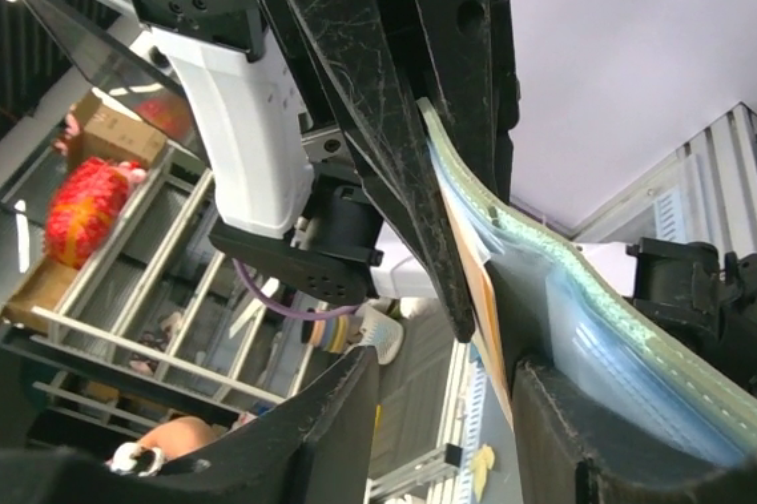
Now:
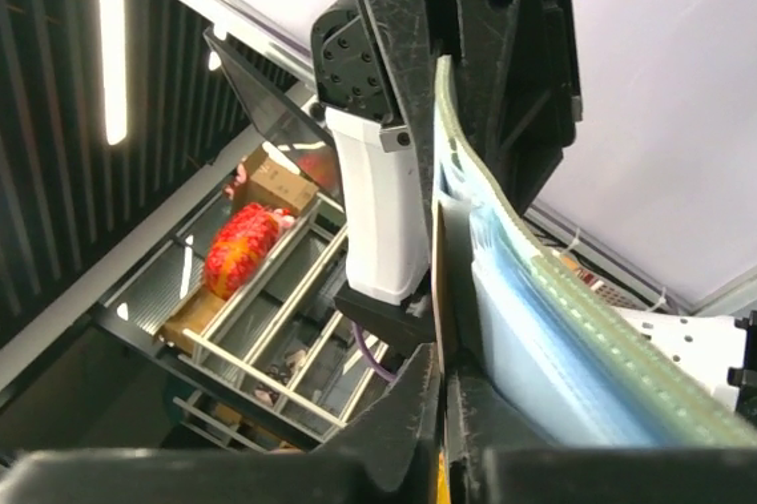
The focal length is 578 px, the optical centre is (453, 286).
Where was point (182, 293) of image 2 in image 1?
[23, 267]
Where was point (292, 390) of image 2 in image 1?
[172, 355]
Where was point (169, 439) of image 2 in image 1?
[37, 426]
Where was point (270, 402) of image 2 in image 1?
[149, 371]
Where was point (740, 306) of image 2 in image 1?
[615, 227]
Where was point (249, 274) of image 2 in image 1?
[102, 238]
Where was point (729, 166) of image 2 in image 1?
[597, 93]
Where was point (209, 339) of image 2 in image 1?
[66, 314]
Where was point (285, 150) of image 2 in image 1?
[121, 95]
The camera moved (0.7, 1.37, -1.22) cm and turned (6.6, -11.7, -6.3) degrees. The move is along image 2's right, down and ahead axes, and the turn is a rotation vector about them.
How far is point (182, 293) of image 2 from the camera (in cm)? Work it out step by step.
Match in image 1: (23, 267)
Lens distortion: small
With the camera's turn undone = (23, 267) rotated by (-6.6, 11.7, 6.3) degrees = (185, 296)
Parallax in x = 185 - 182 = 3 px, too small to triangulate
Depth by eye ≈ 399.6 cm
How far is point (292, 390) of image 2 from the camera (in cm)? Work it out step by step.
Match in image 1: (172, 355)
Lens distortion: small
With the camera's turn undone = (172, 355) rotated by (-6.6, 11.7, 6.3) degrees = (294, 393)
Parallax in y = 393 - 390 = 3 px, too small to triangulate
Depth by eye ≈ 362.2 cm
